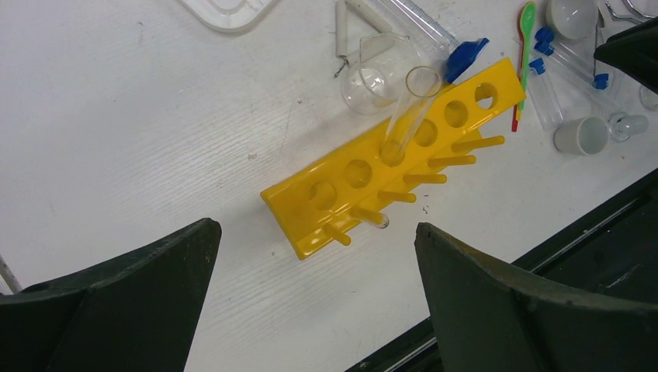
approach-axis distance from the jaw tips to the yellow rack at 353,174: 9 cm
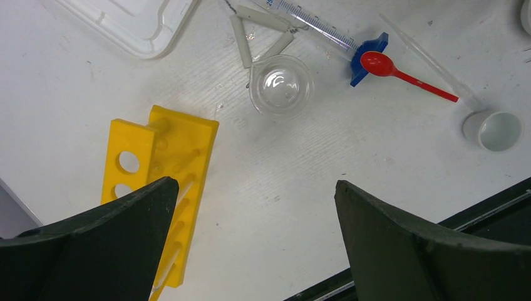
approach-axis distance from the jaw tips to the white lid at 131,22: 21 cm
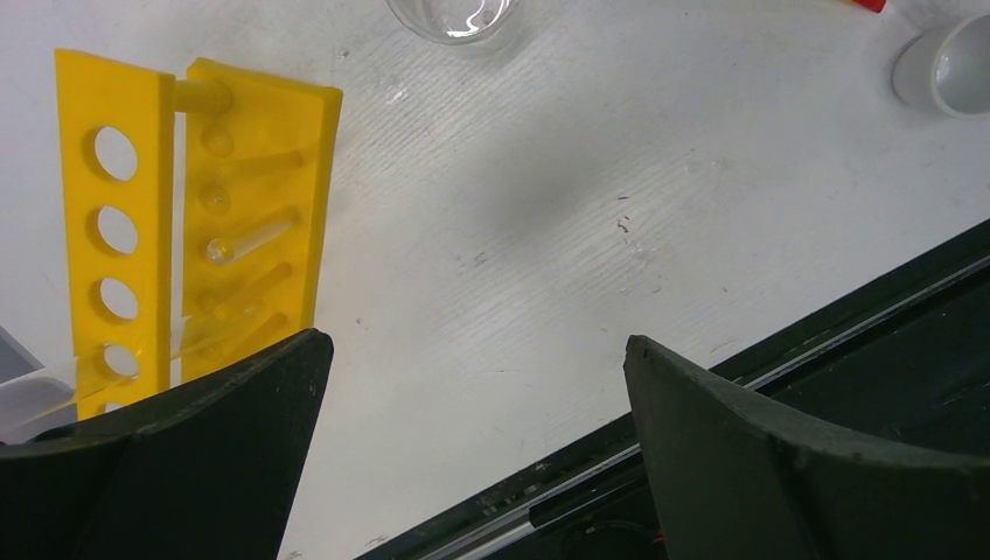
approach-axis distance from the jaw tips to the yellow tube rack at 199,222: 12 cm
